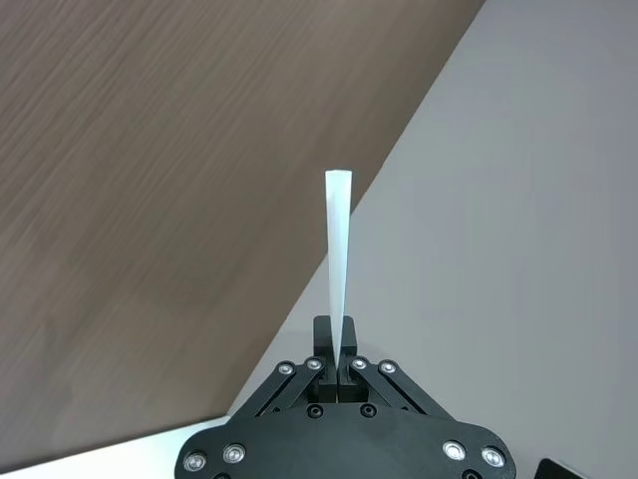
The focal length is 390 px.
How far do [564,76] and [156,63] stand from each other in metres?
0.651

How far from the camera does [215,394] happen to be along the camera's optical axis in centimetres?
67.9

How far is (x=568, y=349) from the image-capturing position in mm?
554

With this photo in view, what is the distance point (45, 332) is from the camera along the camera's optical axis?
12.48 inches

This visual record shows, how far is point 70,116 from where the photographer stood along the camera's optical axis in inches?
9.83

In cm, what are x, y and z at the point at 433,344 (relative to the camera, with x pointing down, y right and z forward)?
(16.7, 18.6, 63.3)

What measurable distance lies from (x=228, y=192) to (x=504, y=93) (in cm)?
52.7

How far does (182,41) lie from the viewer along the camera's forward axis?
289mm

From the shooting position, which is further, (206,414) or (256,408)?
(206,414)

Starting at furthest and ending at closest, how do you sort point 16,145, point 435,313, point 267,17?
point 435,313, point 267,17, point 16,145

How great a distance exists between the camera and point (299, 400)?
142 mm

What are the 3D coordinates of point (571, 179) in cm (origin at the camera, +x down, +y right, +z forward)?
(-9.7, 39.3, 60.2)

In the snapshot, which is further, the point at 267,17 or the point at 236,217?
the point at 236,217

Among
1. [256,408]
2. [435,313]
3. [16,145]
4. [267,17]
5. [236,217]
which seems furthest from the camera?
[435,313]

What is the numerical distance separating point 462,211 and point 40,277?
589 millimetres

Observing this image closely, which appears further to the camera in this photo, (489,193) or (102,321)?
(489,193)

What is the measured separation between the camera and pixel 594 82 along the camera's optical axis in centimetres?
62.1

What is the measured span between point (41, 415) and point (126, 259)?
16.8 centimetres

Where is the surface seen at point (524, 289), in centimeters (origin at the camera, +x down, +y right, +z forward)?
(7.3, 31.4, 59.2)

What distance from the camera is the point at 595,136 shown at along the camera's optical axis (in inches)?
23.74

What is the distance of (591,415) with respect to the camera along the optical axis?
1.743 ft

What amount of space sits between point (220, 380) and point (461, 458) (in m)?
0.626

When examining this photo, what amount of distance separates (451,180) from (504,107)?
15.2 cm
